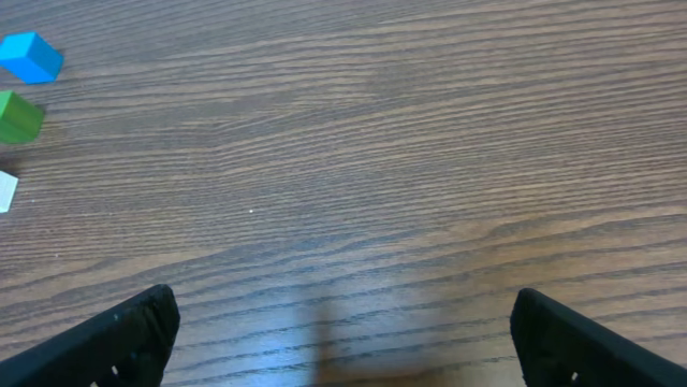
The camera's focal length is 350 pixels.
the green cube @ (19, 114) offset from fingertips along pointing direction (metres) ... 0.174
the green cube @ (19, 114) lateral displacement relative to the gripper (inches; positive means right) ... -9.3
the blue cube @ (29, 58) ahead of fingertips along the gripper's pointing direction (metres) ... 0.213
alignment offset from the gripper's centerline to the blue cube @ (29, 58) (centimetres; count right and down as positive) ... [-24.7, -4.0]
